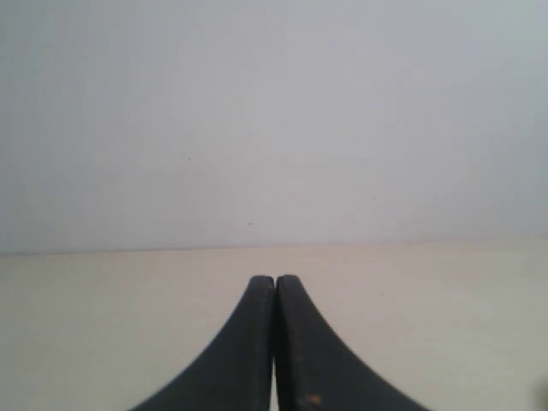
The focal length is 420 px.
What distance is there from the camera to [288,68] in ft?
1.973

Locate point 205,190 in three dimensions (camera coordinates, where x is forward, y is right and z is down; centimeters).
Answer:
(67.1, -10.7, 0.4)

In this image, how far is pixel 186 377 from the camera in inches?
2.74

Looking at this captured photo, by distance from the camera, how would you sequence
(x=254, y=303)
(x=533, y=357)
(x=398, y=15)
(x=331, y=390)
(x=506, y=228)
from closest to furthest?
(x=331, y=390)
(x=254, y=303)
(x=533, y=357)
(x=398, y=15)
(x=506, y=228)

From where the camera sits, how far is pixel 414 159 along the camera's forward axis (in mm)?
626

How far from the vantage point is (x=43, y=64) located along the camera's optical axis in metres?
0.634

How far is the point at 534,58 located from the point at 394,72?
0.599ft

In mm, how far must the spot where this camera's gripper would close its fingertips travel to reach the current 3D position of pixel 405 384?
335

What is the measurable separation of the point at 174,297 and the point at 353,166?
0.318 metres

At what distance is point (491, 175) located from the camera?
0.626 metres

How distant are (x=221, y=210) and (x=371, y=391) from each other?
2.040ft

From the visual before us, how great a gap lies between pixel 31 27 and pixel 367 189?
550mm

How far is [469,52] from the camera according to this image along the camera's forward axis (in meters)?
0.573

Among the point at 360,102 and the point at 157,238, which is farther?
the point at 157,238

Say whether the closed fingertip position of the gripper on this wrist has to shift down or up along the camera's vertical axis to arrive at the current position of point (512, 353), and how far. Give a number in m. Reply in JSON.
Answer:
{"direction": "down", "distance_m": 0.131}

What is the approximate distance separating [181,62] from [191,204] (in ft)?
0.719

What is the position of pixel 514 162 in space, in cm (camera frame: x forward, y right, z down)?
(61.7, 34.9, -3.7)

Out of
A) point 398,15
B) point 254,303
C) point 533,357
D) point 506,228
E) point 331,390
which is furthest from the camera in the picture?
point 506,228

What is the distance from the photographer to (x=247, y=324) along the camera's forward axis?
0.290 ft

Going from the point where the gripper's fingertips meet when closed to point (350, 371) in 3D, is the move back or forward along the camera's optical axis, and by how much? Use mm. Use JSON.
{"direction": "back", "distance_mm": 48}

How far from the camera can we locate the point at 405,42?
57.7 cm

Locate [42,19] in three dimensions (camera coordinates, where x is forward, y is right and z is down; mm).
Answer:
(613, -332, -243)

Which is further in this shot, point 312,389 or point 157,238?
point 157,238

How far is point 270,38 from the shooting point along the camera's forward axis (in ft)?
1.941

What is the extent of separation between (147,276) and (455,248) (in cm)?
45.9

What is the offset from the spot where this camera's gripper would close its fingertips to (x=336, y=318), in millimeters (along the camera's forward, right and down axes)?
(373, 73, 118)

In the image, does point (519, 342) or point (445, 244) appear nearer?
point (519, 342)
